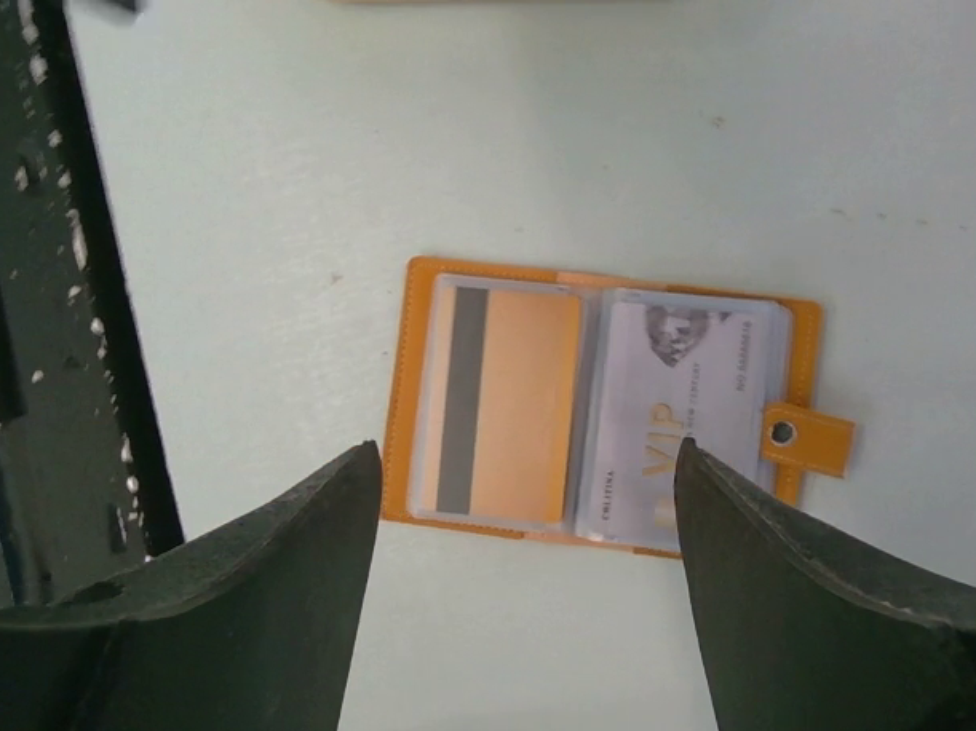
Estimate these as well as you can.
1. If the pale credit card near (x=689, y=375) slid straight toward the gripper, which way would it move across this image, left or right?
Left
2. If only the left half of the picture were kept, would the pale credit card near (x=689, y=375) be cropped out?
Yes
